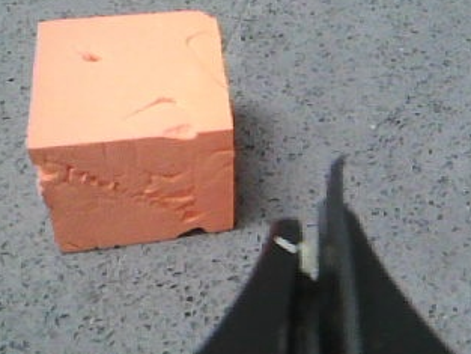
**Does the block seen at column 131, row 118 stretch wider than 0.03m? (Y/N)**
Y

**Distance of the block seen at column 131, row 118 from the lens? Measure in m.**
0.236m

